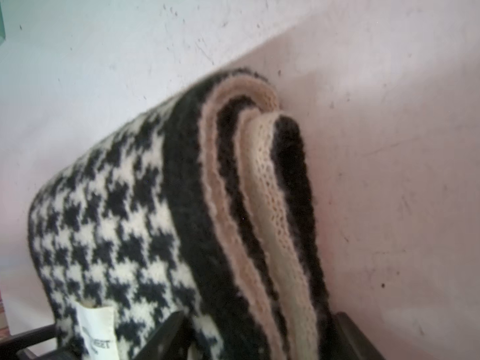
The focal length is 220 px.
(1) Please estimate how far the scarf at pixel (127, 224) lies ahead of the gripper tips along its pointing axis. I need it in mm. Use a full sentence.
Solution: The fingertips would come level with the scarf at pixel (127, 224) after a forward move of 15 mm.
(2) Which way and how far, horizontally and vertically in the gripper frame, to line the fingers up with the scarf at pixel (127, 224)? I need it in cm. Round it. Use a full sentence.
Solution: In the gripper's frame, pointing the fingers straight at the scarf at pixel (127, 224) calls for a shift of 6 cm to the left and 4 cm up.
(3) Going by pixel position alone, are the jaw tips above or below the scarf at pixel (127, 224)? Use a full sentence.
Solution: In the photo, the jaw tips are below the scarf at pixel (127, 224).
